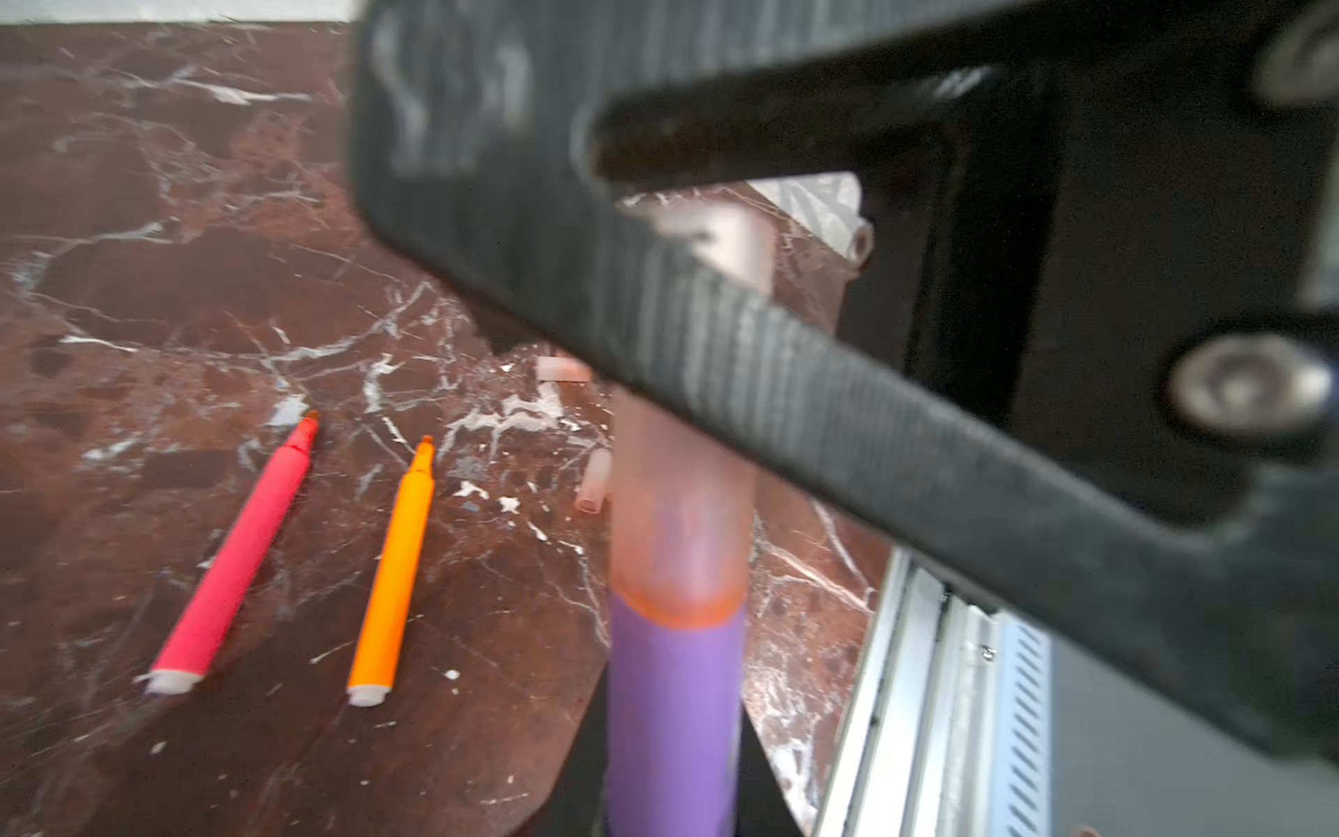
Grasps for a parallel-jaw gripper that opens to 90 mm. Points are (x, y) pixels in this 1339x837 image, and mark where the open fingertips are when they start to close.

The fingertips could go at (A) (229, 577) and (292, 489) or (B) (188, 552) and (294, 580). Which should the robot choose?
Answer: B

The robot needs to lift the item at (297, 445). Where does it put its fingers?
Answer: [[214, 528], [303, 539]]

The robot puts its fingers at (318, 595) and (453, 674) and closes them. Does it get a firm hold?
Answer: Yes

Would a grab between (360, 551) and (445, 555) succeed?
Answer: Yes

